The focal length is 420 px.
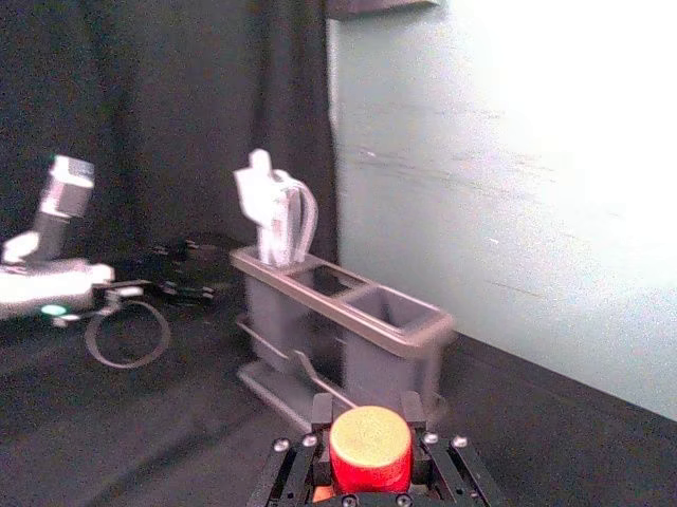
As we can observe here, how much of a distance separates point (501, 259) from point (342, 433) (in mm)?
781

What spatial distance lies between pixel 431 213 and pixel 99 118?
70.1cm

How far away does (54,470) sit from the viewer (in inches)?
14.48

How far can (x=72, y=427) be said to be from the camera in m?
0.415

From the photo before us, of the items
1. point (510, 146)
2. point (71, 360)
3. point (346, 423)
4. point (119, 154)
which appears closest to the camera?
point (346, 423)

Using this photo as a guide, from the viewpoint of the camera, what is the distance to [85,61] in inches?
29.85

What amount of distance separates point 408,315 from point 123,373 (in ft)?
1.193

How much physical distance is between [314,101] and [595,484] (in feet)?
2.944

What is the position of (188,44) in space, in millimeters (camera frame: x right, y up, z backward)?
(-305, 430, -846)

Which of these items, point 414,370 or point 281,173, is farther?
point 281,173

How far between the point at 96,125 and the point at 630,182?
953 mm

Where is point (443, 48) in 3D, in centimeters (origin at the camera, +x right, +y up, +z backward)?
(20.5, 40.0, -80.1)

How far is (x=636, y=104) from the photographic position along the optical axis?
0.625 m

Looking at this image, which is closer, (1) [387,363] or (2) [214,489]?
(1) [387,363]

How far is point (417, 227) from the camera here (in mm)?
963

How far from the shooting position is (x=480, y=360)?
1.742 feet

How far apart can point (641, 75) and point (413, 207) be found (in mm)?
468

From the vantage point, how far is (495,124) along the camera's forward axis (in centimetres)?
77.5

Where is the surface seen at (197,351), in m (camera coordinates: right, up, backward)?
(-0.183, -0.126, -0.541)

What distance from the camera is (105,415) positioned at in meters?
0.431

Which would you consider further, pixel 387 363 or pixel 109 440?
pixel 109 440

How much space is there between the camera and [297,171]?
105.4cm

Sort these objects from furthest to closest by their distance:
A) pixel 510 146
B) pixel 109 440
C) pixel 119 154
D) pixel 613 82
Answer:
1. pixel 119 154
2. pixel 510 146
3. pixel 613 82
4. pixel 109 440
